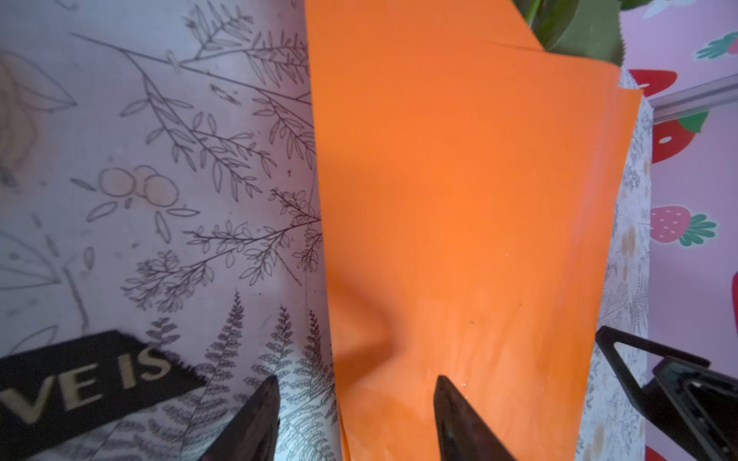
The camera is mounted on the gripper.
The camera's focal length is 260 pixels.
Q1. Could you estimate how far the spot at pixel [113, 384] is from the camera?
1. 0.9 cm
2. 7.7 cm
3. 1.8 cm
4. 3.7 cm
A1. 2. 7.7 cm

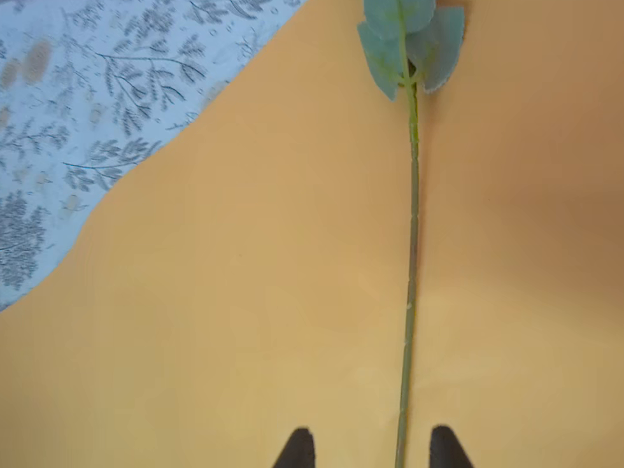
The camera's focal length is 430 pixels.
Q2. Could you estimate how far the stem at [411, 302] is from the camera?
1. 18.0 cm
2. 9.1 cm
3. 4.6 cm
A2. 1. 18.0 cm

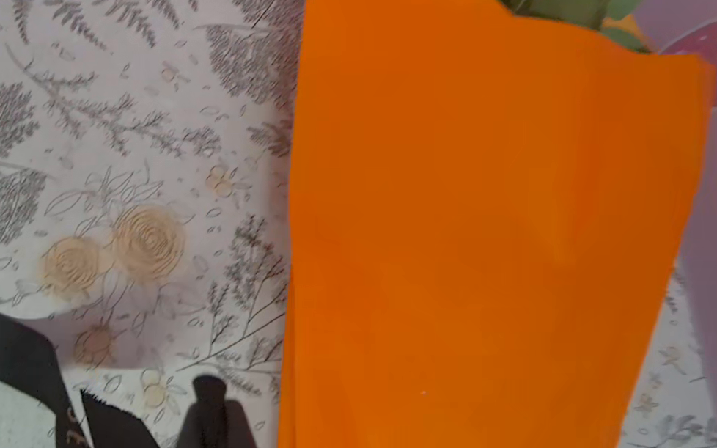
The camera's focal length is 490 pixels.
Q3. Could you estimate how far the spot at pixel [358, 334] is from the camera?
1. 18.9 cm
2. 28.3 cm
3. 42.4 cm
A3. 2. 28.3 cm

